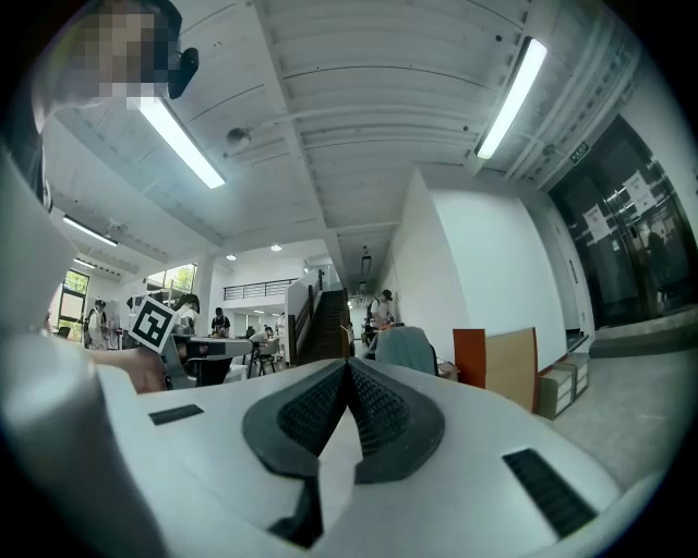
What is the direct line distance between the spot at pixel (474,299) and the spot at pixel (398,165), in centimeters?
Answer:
169.7 cm
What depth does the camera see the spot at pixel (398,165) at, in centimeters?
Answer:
171.1 cm
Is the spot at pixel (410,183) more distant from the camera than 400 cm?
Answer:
no
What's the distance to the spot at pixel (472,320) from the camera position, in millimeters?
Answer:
1132 mm
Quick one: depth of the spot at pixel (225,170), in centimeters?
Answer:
142.4 cm
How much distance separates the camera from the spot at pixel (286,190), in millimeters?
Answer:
1929 mm
